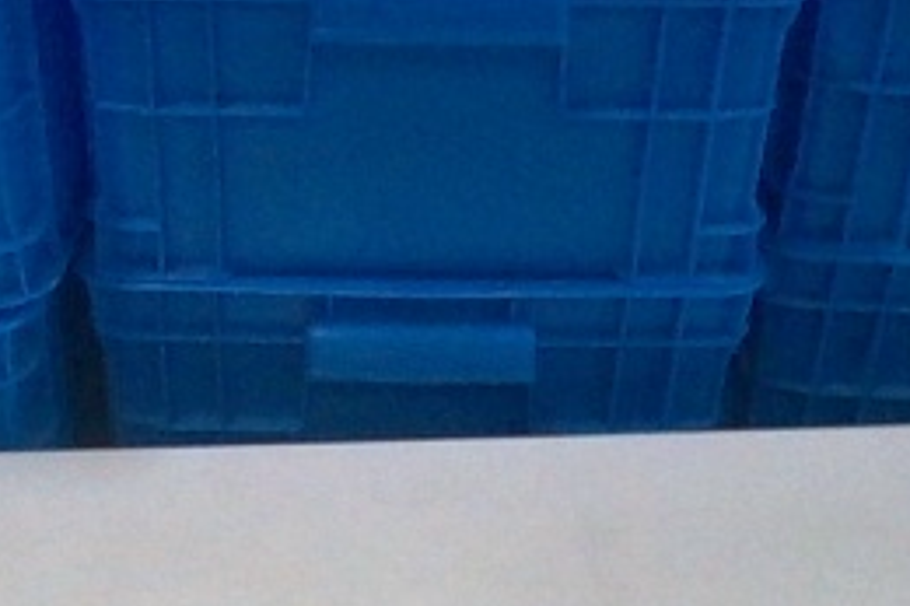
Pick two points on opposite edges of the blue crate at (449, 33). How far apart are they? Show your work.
True span ≈ 29.3 cm
Opposite edges: (82, 33), (785, 33)
Span in the image = 785 - 82 = 703 px
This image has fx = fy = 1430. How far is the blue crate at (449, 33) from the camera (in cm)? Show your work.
Depth = focal length × true span / span in the image = 1430 × 29.3 / 703 = 59.6 cm
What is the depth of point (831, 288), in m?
0.689
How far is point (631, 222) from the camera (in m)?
0.632
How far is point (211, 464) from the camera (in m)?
0.604
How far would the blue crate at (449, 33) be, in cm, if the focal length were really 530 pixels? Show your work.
Depth = focal length × true span / span in the image = 530 × 29.3 / 703 = 22.1 cm
